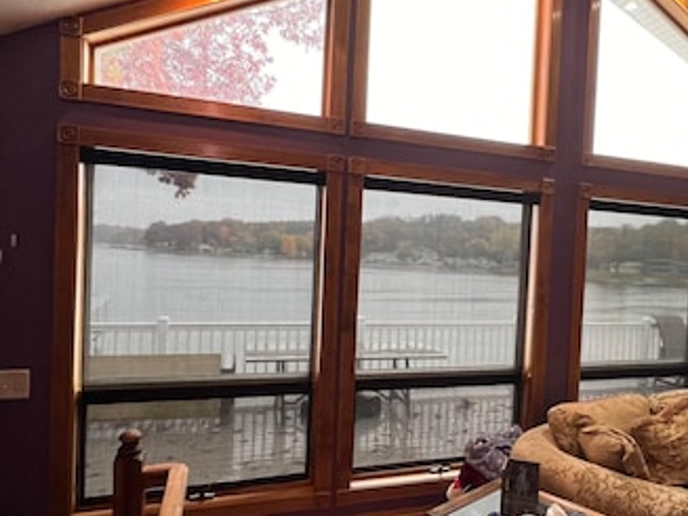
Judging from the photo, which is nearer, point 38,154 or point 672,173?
point 38,154

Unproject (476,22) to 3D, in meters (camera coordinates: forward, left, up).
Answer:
(3.44, -0.86, 1.48)

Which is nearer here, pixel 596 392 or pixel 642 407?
pixel 642 407

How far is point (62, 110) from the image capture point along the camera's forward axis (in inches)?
112

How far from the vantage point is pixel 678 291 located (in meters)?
3.73

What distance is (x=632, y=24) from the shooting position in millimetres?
3657

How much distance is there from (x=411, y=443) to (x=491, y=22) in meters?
2.68

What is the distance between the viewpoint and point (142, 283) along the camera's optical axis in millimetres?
3049

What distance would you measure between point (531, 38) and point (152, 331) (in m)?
2.84

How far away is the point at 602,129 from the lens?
11.6ft

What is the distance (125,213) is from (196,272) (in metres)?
0.44

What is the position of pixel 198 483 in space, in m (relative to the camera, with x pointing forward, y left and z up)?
(3.07, 0.73, -1.19)

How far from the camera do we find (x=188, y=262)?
121 inches

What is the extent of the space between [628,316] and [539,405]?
95 centimetres

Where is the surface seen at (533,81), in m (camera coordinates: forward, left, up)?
(3.44, -1.23, 1.13)

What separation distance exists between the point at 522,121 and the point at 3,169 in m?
2.75

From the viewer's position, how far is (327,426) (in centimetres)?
311

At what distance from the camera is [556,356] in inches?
134

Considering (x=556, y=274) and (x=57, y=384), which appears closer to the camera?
(x=57, y=384)

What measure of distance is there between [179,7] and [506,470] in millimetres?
2641

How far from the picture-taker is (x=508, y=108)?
3.43 m
